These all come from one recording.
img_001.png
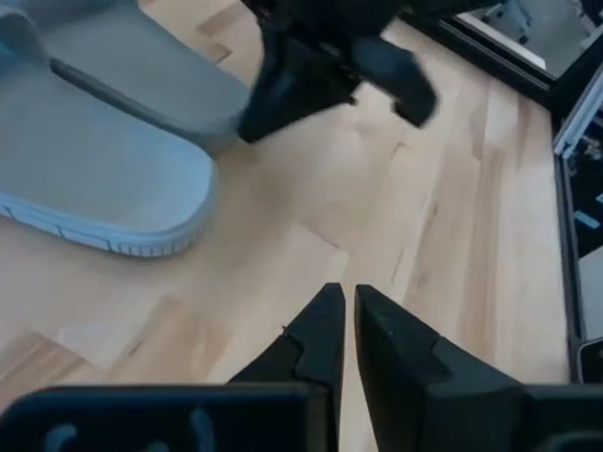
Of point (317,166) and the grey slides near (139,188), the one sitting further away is point (317,166).
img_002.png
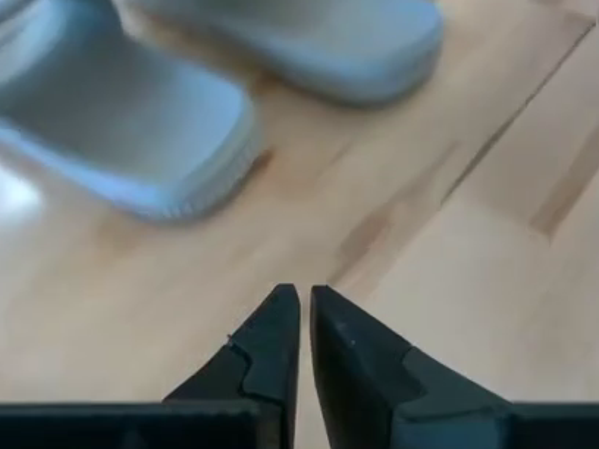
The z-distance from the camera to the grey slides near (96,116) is twenty-five centimetres.
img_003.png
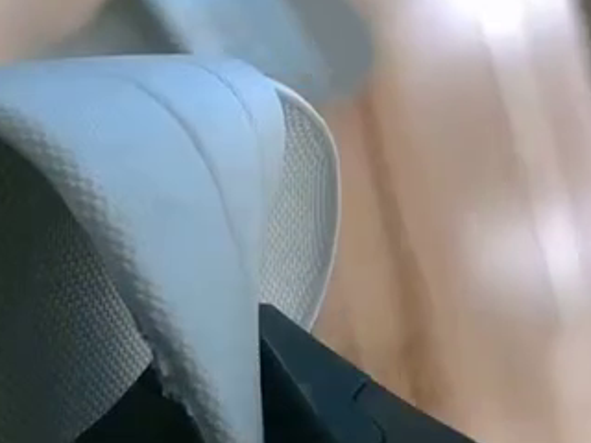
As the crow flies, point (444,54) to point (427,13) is three centimetres.
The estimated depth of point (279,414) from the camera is eight centimetres.
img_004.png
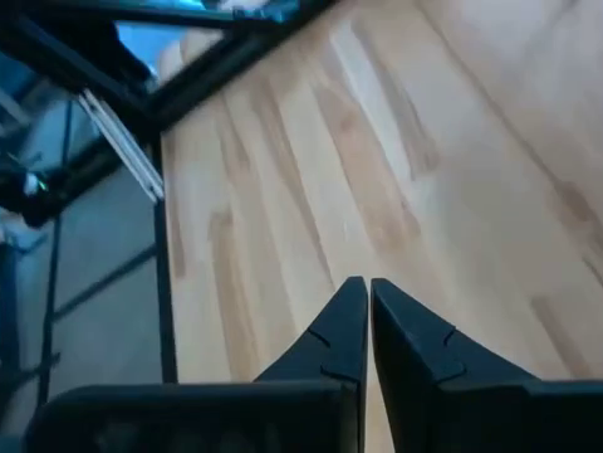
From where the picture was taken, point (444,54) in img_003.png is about forty-one centimetres away.
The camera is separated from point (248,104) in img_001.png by twenty-nine centimetres.
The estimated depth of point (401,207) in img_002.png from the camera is twenty-three centimetres.
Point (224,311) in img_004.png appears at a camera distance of forty centimetres.
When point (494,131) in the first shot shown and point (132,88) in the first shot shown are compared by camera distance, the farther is point (494,131) in the first shot shown.
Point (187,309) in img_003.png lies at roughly eight centimetres from the camera.
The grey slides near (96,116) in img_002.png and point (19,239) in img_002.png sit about eight centimetres from each other.
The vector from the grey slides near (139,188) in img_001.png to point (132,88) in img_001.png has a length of eight centimetres.
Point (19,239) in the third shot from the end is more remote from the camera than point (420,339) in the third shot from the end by three centimetres.
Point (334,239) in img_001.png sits thirty-one centimetres from the camera.
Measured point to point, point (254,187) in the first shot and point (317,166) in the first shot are seven centimetres apart.
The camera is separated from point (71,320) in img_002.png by twenty-one centimetres.
